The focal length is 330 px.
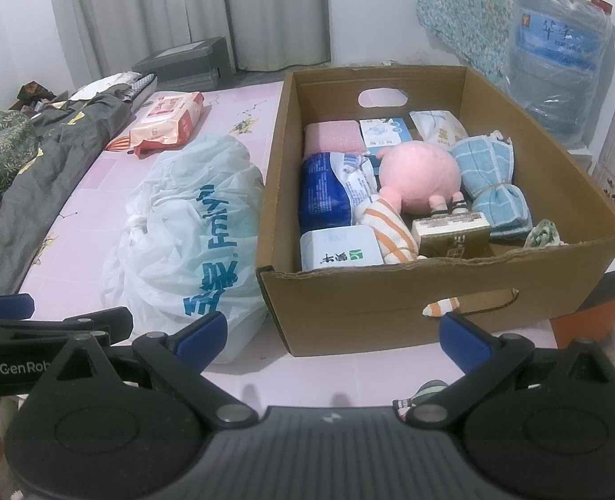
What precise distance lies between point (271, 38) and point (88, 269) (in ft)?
7.626

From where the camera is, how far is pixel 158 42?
6.902 ft

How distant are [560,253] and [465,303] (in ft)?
0.231

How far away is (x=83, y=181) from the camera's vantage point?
0.492 m

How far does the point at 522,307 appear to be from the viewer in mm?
200

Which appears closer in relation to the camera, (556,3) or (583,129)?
(556,3)

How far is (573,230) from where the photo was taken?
21.4 centimetres

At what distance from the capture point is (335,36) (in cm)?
188.3

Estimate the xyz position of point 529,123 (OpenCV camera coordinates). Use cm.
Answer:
(22.3, -12.8, 26.6)

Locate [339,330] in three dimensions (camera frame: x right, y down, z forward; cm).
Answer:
(2.1, 5.3, 21.7)

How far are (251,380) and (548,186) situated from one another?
312 millimetres

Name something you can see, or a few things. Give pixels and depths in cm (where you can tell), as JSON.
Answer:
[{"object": "water bottle", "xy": [559, 58]}, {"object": "pink plush", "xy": [416, 172], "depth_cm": 29.2}, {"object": "cardboard box", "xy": [416, 308], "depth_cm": 19.9}, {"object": "blue towel roll", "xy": [495, 183], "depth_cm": 29.7}, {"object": "striped orange cloth", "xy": [392, 233], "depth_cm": 26.1}]

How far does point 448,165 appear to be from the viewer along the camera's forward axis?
0.295m

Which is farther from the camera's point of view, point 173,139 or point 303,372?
point 173,139

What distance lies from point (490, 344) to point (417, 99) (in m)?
0.445

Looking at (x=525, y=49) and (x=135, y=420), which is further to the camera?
(x=525, y=49)

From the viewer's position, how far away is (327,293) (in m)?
0.184

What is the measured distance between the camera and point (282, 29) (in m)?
2.040
